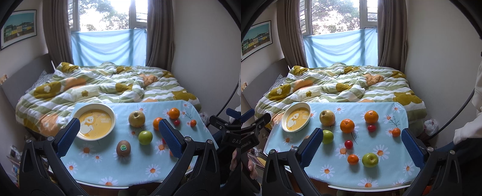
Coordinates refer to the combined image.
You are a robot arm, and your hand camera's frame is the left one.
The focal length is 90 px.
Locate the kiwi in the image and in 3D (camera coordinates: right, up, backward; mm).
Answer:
[123, 148], at (12, -184, -265)

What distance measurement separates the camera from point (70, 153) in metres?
0.260

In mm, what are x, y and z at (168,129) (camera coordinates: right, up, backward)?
(54, -41, -86)

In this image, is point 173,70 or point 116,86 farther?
point 173,70

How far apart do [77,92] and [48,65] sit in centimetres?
102.4

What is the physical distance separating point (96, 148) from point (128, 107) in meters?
0.256

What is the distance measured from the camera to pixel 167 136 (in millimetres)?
86

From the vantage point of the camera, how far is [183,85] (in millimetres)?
1046

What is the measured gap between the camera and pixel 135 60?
1.583m

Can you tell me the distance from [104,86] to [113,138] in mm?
613

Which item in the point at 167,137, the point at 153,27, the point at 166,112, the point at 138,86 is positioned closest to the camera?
the point at 167,137

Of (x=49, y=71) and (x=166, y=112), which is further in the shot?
(x=49, y=71)

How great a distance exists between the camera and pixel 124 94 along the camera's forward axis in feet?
2.423

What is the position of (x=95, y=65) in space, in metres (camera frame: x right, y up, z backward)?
(-0.447, 0.484, -1.593)

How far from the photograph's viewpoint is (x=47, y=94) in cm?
73.5

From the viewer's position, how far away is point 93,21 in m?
1.171

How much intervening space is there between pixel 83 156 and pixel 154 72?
121.6cm

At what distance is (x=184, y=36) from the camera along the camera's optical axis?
841mm
